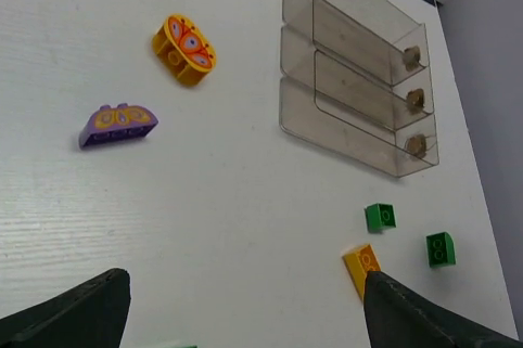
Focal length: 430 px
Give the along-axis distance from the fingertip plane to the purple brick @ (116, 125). 8.2 inches
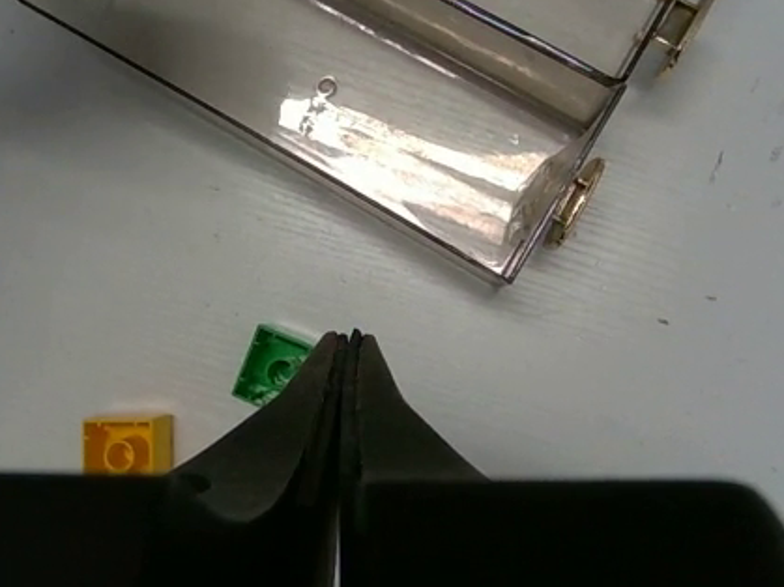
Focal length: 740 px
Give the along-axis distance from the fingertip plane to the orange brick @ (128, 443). 2.1 inches
